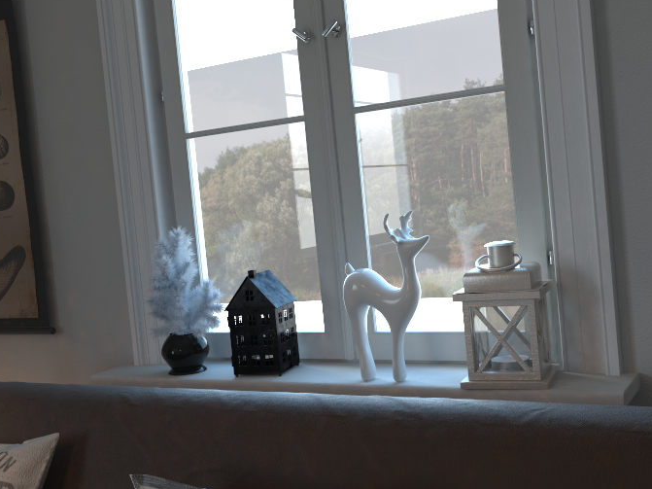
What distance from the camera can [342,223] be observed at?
7.67 feet

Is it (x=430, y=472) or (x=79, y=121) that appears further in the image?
(x=79, y=121)

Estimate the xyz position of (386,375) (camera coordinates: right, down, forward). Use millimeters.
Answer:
(151, 329, 2171)

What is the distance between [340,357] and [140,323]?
26.2 inches

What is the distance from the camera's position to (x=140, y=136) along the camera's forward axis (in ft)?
8.48

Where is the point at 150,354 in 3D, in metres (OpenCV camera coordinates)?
(-0.54, 0.34, 2.64)

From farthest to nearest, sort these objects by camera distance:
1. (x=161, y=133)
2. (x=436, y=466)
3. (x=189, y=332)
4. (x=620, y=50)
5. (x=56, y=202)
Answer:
1. (x=56, y=202)
2. (x=161, y=133)
3. (x=189, y=332)
4. (x=620, y=50)
5. (x=436, y=466)

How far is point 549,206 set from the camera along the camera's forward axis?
2.09m

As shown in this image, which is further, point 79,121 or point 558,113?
point 79,121

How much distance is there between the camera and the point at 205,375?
7.81 feet

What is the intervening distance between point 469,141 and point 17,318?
166cm

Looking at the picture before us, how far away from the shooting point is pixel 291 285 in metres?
2.44

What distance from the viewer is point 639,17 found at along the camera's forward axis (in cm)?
189

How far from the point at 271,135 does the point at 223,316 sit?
56cm

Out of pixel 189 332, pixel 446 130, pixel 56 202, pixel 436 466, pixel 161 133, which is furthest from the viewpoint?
pixel 56 202

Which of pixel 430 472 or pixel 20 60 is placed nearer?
pixel 430 472

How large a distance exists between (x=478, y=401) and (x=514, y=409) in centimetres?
10

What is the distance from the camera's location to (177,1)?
2.54 metres

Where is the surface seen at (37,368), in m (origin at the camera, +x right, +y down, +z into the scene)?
(-0.99, 0.42, 2.92)

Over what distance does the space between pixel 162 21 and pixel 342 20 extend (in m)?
0.61

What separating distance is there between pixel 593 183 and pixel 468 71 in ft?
1.40

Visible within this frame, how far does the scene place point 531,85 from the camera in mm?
2061

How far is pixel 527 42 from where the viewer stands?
6.74ft
